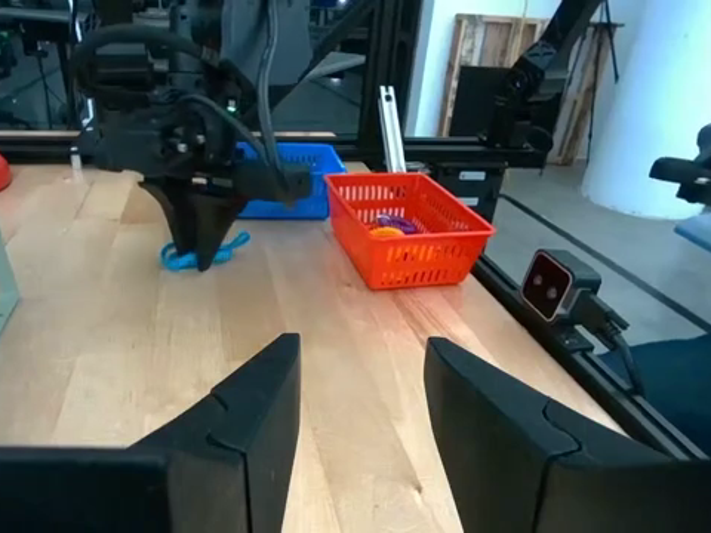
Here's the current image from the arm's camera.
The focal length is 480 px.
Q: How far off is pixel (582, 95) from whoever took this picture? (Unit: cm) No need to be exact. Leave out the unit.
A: 360
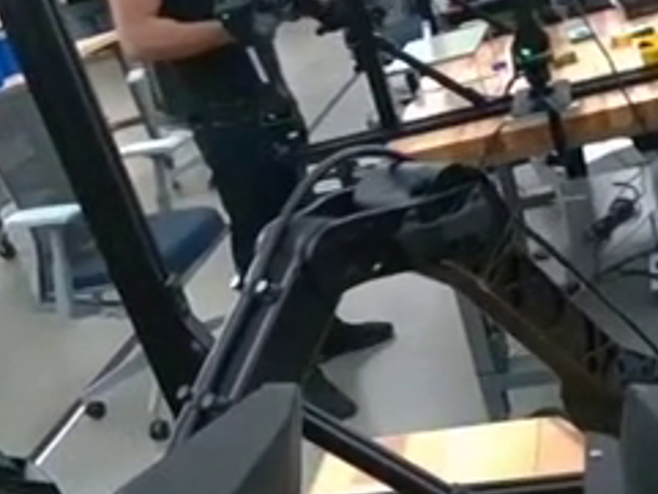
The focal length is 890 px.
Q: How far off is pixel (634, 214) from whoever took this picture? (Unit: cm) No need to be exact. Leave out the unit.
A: 266
